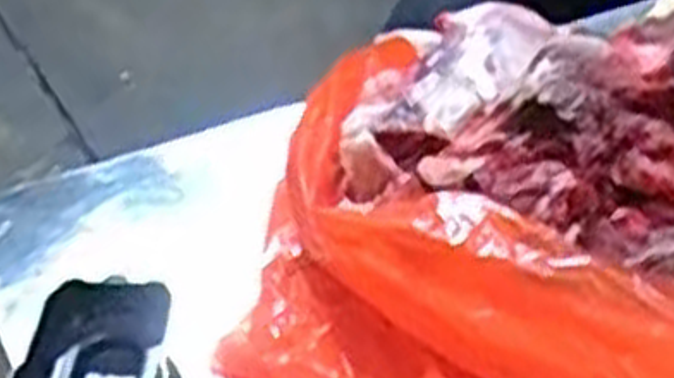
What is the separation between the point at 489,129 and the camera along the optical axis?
53.4 cm

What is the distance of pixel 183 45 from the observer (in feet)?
5.895

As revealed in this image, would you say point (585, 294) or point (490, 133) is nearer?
point (585, 294)

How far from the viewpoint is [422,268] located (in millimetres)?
459

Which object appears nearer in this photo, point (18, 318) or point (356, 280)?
point (356, 280)

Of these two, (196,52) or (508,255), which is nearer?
(508,255)

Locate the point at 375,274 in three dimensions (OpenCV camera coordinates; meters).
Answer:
(0.014, 0.031, 0.477)

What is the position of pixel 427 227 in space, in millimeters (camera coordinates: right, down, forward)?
(31, 13, 455)

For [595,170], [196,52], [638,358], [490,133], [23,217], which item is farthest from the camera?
[196,52]

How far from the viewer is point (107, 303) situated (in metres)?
0.519

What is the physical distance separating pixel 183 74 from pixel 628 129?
53.73 inches

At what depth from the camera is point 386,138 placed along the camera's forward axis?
529mm

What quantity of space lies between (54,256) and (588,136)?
23.8 centimetres

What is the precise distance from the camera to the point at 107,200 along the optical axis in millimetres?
602

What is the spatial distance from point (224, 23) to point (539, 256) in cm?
143.1

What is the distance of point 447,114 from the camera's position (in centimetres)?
54.0

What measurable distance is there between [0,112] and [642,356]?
143.1 centimetres

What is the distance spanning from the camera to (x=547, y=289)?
43.3cm

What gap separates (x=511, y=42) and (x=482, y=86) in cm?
2.9

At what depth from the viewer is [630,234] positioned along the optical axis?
0.463m

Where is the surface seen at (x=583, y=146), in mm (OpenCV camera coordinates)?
(90, -15, 485)

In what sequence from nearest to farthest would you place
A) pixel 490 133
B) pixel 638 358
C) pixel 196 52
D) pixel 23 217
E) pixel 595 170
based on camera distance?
pixel 638 358 < pixel 595 170 < pixel 490 133 < pixel 23 217 < pixel 196 52

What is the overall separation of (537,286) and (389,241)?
0.058 metres
